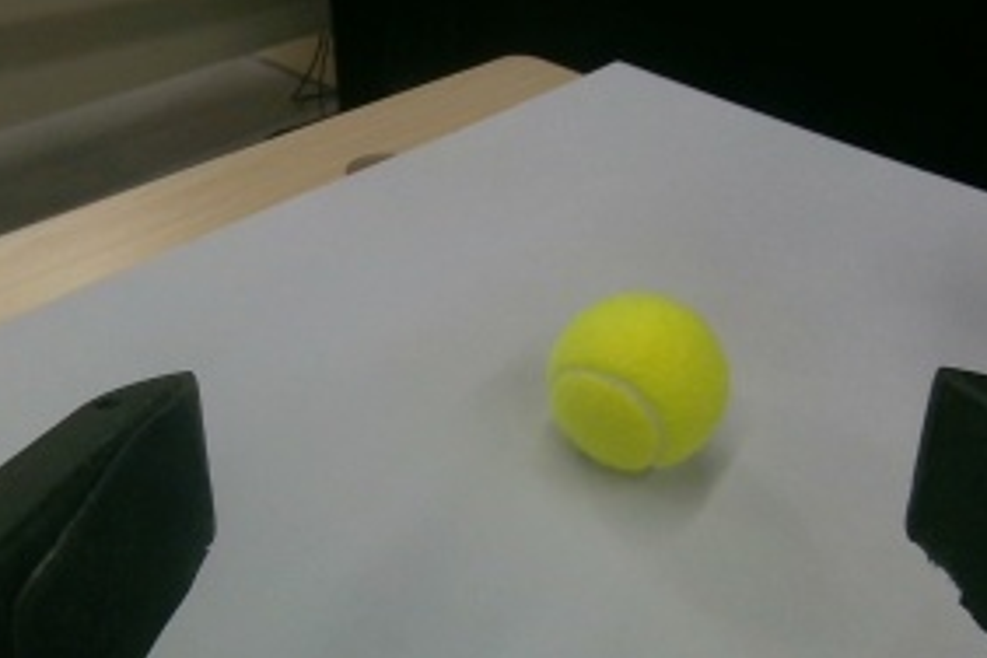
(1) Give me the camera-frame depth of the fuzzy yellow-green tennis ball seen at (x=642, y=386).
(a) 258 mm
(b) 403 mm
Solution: a
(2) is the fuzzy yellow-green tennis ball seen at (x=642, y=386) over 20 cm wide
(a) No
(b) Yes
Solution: a
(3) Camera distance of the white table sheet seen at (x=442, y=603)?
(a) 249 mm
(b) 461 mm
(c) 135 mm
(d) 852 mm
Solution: a
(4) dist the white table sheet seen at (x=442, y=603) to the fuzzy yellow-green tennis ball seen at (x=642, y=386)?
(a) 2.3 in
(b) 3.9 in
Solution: b
